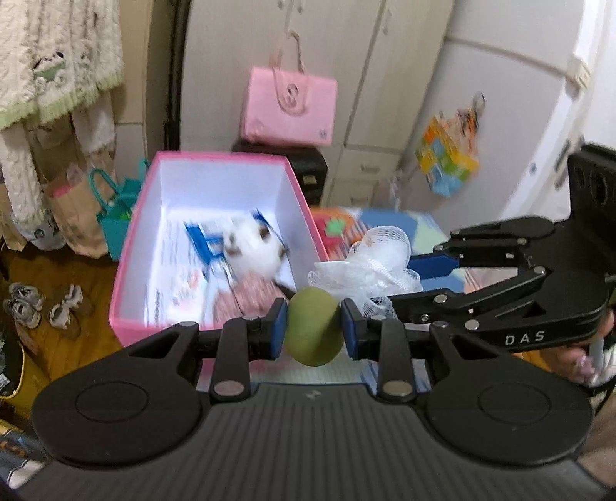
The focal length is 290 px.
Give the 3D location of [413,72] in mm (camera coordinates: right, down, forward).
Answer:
(454, -735, 1067)

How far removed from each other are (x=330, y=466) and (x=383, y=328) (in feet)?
0.216

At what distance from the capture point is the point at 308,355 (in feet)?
0.456

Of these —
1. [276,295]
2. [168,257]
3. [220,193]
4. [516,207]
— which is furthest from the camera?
[516,207]

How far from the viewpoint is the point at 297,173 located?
0.996 metres

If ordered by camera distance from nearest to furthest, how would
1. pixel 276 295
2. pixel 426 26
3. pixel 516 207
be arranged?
pixel 276 295
pixel 516 207
pixel 426 26

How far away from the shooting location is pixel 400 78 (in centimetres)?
107.4

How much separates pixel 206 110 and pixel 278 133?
29.7 cm

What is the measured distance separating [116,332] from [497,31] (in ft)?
4.418

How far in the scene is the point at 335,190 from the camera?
140.7cm

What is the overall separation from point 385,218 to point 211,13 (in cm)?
87.6

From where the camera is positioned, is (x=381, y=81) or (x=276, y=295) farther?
(x=381, y=81)

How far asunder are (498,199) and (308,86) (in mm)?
778

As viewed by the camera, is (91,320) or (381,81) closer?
(91,320)

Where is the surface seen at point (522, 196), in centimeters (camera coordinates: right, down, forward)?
(72.4, -14.1, 78.0)

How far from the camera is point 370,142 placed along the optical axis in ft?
4.162

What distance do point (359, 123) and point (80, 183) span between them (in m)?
1.150

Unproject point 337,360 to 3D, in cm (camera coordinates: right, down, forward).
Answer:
(3.2, 14.8, 32.4)

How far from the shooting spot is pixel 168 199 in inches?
16.78

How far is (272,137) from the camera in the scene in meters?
0.953

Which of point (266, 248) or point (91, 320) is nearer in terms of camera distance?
point (266, 248)

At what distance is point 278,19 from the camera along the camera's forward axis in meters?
0.788

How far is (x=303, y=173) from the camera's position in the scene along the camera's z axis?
100.2 cm
